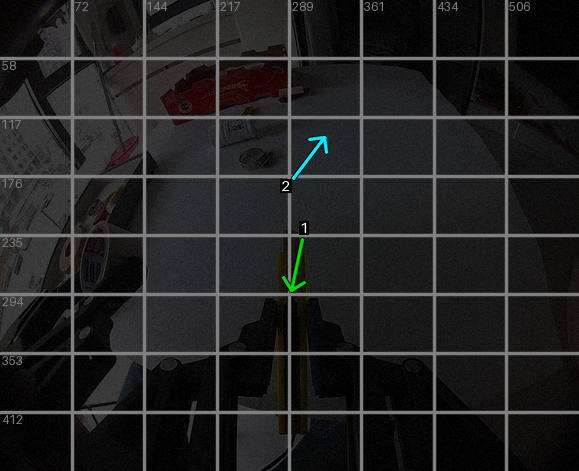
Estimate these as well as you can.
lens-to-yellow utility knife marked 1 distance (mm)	118
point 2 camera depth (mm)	287
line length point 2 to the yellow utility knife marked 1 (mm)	250
